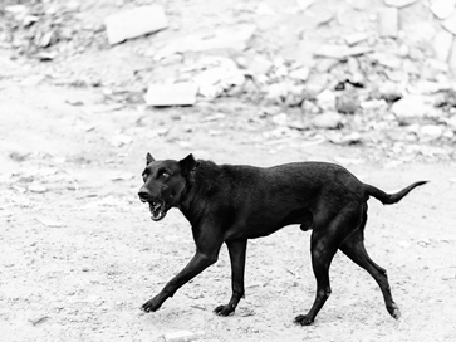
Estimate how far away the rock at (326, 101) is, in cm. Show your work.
Edge pixels: (326, 89), (326, 111)
Real size ~ 27.4 cm
Size in pixels = 111 - 89 = 22 px
Focal length ~ 900 px
Depth = focal length * real size / size in pixels = 900 * 27.4 / 22 = 1120.9 cm
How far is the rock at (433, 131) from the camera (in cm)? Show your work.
Edge pixels: (419, 131), (443, 133)
Real size ~ 29.5 cm
Size in pixels = sqrt((443 - 419)**2 + (133 - 131)**2) = 24 px
Depth = focal length * real size / size in pixels = 900 * 29.5 / 24 = 1106.2 cm
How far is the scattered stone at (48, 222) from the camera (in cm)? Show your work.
Edge pixels: (36, 218), (64, 226)
Real size ~ 25.7 cm
Size in pixels = sqrt((64 - 36)**2 + (226 - 218)**2) = 29 px
Depth = focal length * real size / size in pixels = 900 * 25.7 / 29 = 797.6 cm
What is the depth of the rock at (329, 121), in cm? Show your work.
Edge pixels: (312, 120), (342, 120)
Real size ~ 36.6 cm
Size in pixels = 342 - 312 = 30 px
Depth = focal length * real size / size in pixels = 900 * 36.6 / 30 = 1098.0 cm
